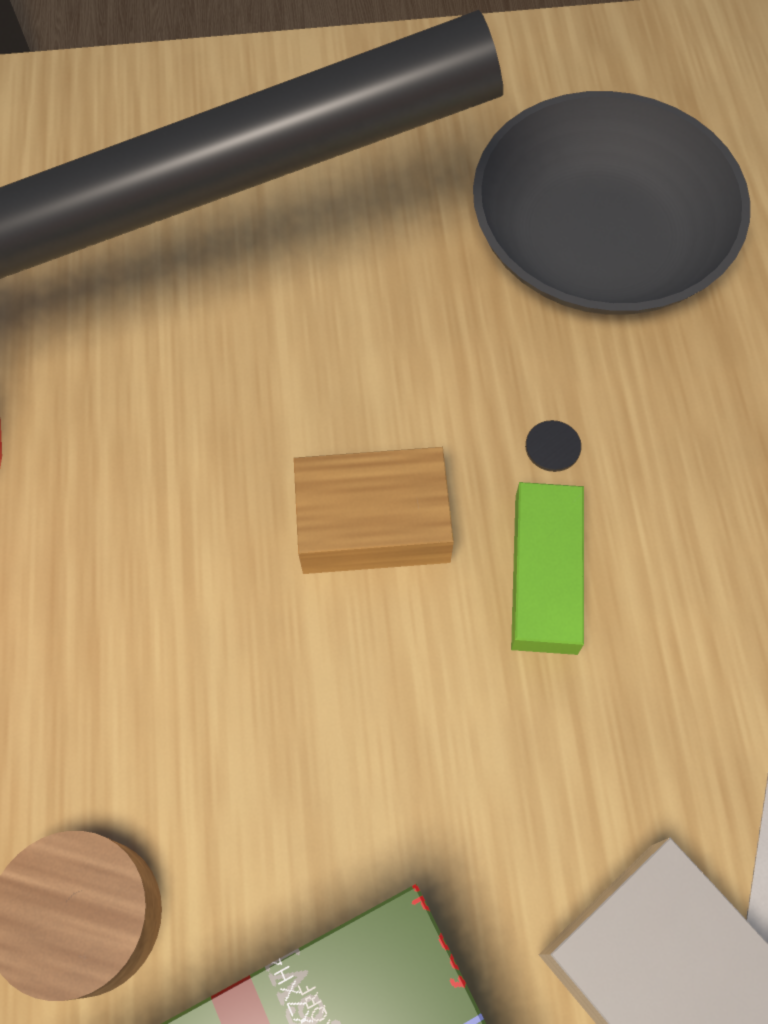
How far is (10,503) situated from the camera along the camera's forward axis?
345 mm

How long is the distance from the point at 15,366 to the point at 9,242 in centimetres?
10.3

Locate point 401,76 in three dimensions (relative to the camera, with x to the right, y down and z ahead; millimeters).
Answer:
(4, -110, 260)

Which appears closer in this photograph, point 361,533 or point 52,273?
point 361,533

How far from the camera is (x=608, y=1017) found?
0.852 ft

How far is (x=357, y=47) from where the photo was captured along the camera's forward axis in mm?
426

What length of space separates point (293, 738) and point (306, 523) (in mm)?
66

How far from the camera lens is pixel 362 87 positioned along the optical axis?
10.26 inches

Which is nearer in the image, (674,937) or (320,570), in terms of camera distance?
(674,937)

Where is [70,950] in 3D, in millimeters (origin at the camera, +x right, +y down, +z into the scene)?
(-82, 115, 270)

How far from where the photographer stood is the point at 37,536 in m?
0.34

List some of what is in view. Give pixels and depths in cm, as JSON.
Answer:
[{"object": "bowl", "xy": [611, 202], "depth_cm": 38.8}]

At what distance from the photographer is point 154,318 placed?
0.37 m

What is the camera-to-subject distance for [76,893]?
0.28 meters

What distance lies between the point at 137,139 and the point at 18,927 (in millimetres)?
209

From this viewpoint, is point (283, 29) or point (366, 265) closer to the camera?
point (366, 265)

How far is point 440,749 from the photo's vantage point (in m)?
0.31

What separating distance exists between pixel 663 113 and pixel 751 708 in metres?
0.22
